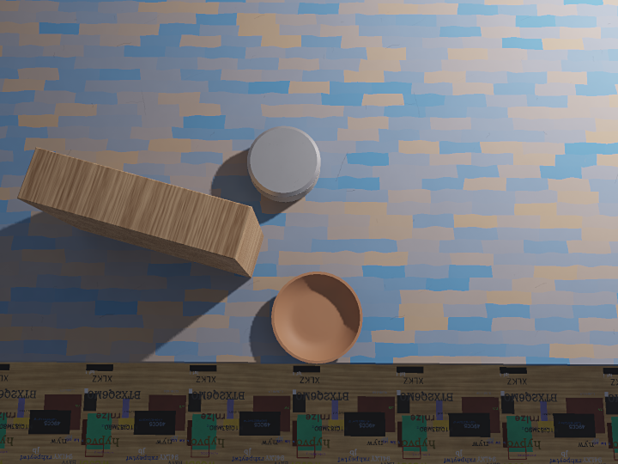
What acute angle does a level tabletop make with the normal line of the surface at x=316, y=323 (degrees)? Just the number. 90
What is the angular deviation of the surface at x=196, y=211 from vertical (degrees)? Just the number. 90
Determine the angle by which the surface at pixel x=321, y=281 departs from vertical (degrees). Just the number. 47
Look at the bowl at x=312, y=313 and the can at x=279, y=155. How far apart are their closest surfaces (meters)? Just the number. 0.088
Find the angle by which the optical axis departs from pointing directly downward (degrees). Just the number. 10
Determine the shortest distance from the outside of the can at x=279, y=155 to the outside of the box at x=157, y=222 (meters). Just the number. 0.043
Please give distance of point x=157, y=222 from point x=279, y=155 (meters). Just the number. 0.196
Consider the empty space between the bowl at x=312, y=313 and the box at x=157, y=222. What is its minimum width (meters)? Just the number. 0.037
